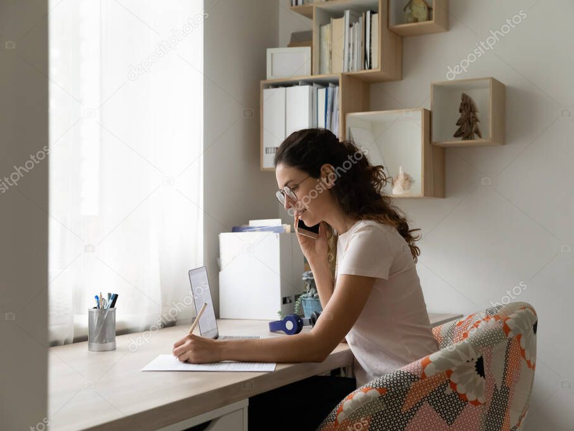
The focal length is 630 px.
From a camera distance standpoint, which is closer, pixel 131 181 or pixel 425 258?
pixel 131 181

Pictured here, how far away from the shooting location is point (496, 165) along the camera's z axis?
2756 millimetres

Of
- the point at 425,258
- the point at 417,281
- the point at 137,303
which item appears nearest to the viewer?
the point at 417,281

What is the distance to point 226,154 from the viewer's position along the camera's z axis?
113 inches

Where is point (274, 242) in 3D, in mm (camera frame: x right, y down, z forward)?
(-51, 110, 2573)

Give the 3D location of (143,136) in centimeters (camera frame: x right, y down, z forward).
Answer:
(-56, -31, 250)

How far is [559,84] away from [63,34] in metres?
1.96

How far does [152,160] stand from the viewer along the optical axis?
2545 mm

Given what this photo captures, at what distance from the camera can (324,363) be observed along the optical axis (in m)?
1.73

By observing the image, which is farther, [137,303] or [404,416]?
[137,303]

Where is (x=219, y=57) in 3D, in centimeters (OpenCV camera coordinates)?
(-30, -71, 285)

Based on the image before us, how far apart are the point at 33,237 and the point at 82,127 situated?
4.71 feet

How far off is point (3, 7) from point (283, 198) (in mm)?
1143

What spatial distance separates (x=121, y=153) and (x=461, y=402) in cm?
159

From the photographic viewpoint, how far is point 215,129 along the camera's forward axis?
2802mm

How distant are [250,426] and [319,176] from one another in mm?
781

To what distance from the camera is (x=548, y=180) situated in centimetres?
265

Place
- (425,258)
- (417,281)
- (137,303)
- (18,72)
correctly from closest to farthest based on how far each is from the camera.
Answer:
(18,72) → (417,281) → (137,303) → (425,258)

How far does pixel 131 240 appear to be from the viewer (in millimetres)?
2422

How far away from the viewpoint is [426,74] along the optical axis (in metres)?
2.91

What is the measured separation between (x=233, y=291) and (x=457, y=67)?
1.41 m

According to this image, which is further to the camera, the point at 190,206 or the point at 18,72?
the point at 190,206

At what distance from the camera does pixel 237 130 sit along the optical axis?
117 inches
